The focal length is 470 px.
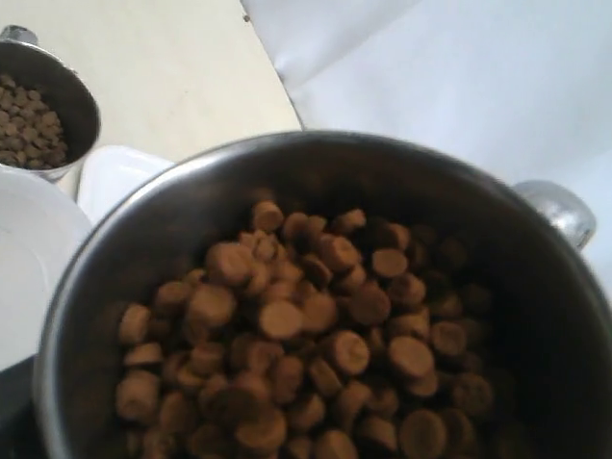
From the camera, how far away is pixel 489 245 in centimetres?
9.9

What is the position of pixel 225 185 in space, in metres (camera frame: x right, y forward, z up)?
(-0.017, 0.102, 0.010)

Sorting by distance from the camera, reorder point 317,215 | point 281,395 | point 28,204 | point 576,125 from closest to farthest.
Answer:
point 281,395 < point 317,215 < point 28,204 < point 576,125

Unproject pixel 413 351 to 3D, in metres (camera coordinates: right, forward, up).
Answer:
(0.019, 0.085, -0.021)

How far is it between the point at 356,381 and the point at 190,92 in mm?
454

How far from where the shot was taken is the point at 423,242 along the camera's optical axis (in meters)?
0.107

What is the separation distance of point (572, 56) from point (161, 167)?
36.4cm

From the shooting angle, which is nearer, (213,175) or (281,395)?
(281,395)

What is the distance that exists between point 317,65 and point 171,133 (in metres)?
0.207

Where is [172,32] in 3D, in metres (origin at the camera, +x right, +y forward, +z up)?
(-0.141, 0.495, 0.208)

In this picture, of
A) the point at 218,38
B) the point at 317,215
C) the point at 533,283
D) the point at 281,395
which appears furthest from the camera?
the point at 218,38

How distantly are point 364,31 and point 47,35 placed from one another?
305 millimetres

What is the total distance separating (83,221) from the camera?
0.168 m

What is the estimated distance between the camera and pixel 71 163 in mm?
293

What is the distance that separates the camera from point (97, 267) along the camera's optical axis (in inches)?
3.39

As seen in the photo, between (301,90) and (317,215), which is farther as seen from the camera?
(301,90)

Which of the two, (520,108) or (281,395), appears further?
(520,108)

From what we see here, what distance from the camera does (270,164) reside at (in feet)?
0.338

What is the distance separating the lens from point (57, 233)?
0.174 m

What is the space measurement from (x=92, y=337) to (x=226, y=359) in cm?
2.4

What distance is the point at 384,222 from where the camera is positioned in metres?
0.108

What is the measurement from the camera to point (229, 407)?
64 mm

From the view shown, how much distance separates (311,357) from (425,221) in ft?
0.140
